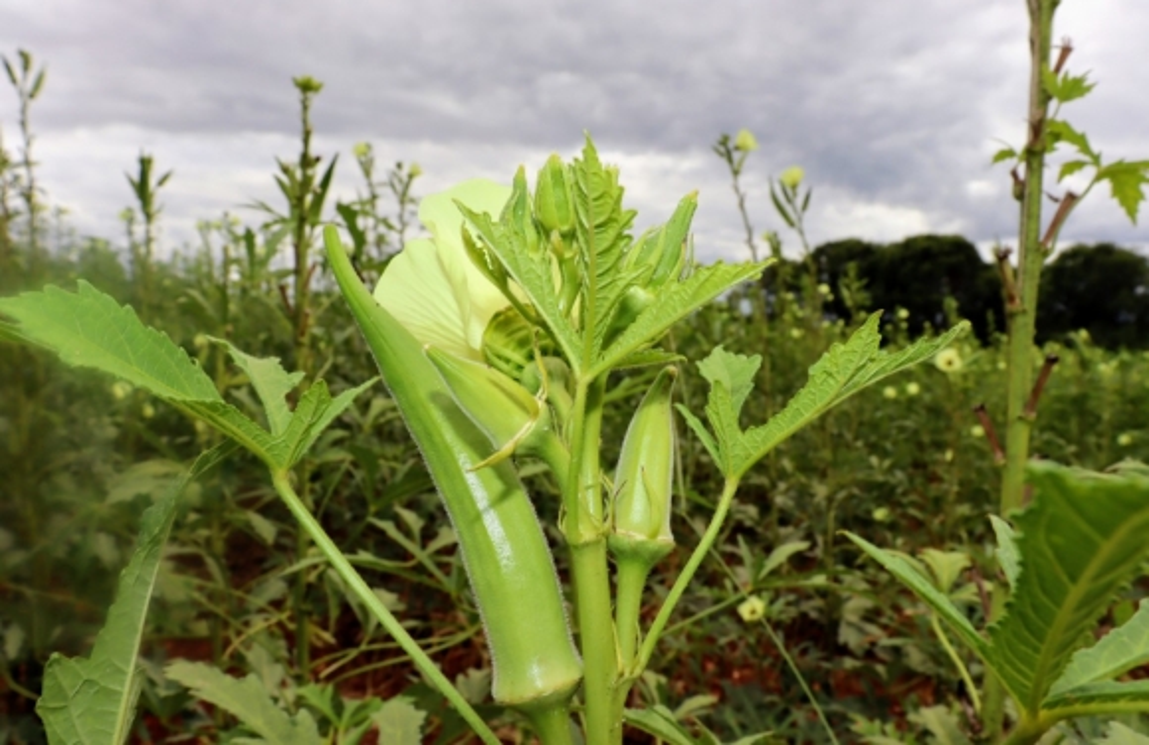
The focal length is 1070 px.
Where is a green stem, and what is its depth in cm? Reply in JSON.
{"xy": [688, 571], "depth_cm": 29.1}
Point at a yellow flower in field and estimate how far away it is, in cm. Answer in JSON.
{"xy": [444, 274], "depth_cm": 31.5}
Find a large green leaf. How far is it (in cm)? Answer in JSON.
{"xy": [813, 395], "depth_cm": 29.8}
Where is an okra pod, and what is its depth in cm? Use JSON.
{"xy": [478, 518], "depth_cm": 30.6}
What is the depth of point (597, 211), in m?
0.266
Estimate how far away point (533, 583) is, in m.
0.299
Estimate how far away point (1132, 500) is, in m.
0.213
